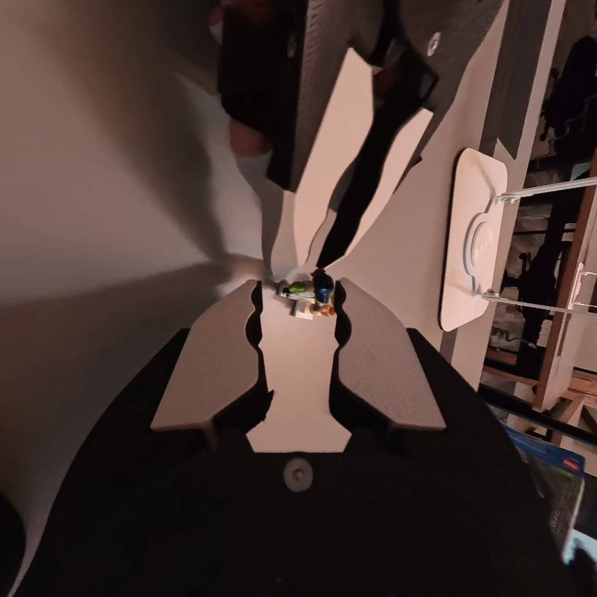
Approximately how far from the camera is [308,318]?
191 mm

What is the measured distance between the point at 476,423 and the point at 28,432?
0.174m

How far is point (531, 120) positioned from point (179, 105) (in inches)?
21.75

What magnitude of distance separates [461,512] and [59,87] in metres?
0.183

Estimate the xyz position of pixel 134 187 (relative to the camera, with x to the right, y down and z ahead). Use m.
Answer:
(-0.078, -0.053, 0.120)

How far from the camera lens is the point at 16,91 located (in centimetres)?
9.4

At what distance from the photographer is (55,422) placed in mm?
116

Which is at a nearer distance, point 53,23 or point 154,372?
point 154,372

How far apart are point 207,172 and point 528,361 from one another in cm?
174.6

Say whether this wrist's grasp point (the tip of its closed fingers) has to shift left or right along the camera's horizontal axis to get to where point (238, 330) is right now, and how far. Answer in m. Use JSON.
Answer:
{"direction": "left", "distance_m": 0.022}

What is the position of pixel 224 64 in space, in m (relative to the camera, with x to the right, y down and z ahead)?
(-0.024, -0.076, 0.081)

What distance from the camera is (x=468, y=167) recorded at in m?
0.301

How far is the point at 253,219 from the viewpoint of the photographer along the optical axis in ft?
0.517

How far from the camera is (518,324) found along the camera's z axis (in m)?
1.332

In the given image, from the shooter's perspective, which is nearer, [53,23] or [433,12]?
[433,12]

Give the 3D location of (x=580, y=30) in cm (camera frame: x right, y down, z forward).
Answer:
(308.3, -293.0, 273.7)

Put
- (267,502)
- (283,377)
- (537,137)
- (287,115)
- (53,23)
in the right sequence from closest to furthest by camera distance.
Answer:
(267,502)
(287,115)
(53,23)
(283,377)
(537,137)

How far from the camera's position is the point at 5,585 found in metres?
0.108

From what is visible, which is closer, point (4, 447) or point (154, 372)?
point (154, 372)

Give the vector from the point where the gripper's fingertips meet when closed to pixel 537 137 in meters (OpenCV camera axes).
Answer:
(2.139, -1.433, 2.095)

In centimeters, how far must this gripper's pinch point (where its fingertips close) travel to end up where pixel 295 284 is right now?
1.4

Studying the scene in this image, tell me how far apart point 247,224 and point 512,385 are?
424.8cm

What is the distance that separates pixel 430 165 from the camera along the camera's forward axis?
26.0cm

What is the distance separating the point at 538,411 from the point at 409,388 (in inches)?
65.57

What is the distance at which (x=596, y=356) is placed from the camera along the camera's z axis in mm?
2280

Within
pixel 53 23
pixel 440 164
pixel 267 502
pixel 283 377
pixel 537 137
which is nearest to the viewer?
pixel 267 502

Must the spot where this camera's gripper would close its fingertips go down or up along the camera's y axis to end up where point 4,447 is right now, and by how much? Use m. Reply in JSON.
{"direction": "down", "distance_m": 0.072}
